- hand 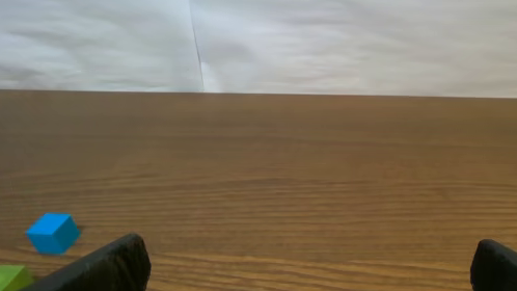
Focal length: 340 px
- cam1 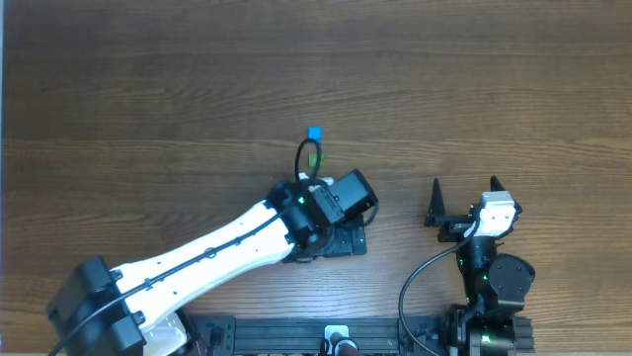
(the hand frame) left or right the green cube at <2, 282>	left
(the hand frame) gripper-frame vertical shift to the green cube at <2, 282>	14.0 centimetres down
